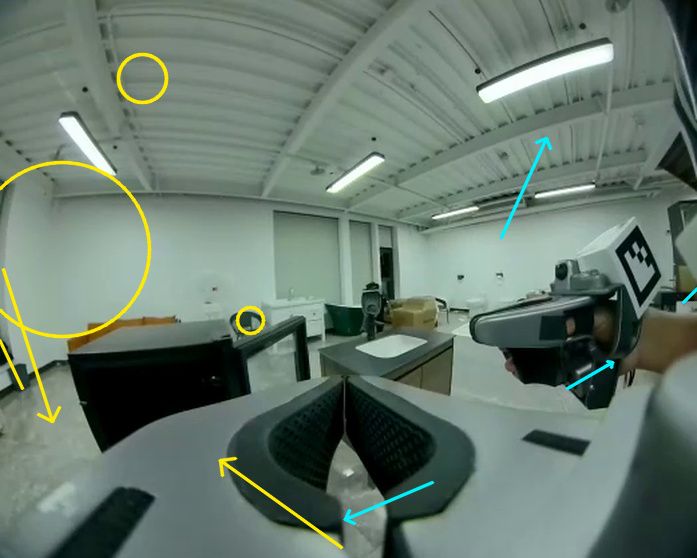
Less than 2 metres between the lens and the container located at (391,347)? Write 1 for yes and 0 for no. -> 1
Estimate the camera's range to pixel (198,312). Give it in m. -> About 2.76 metres.
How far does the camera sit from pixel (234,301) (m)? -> About 3.14 metres.
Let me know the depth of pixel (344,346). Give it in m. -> About 1.27 metres.
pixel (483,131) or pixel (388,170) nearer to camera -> Pixel (483,131).
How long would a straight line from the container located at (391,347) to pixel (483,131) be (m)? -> About 2.80 metres.
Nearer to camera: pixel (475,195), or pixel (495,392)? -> Pixel (495,392).
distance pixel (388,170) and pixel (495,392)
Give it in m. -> About 3.35 metres.
